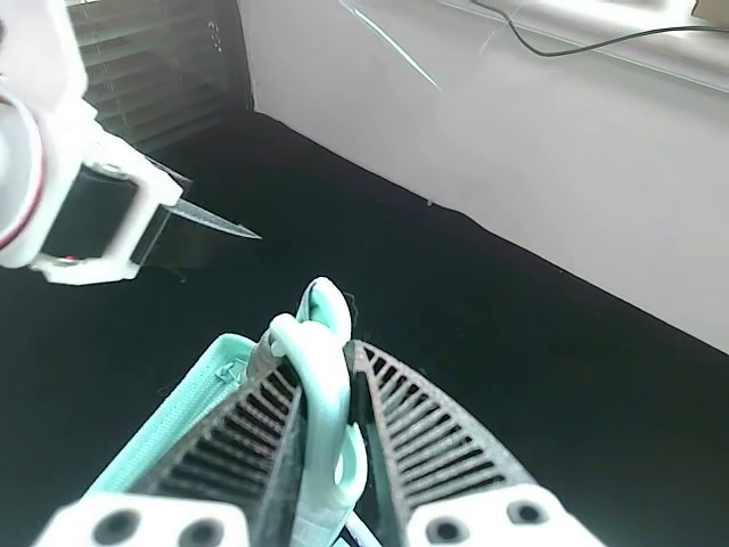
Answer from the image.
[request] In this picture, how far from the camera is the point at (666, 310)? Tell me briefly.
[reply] Roughly 55.1 centimetres from the viewpoint.
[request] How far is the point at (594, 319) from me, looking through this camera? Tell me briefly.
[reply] About 55.9 centimetres.
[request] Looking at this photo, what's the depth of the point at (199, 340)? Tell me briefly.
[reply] Roughly 53.4 centimetres.
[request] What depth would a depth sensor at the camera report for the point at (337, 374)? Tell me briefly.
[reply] I'd estimate 11.9 centimetres.
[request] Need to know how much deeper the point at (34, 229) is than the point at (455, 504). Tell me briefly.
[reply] Close to 7.6 centimetres.
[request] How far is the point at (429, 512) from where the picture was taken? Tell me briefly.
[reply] Its depth is about 7.6 centimetres.
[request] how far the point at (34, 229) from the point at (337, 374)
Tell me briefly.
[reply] That's roughly 10.4 centimetres.
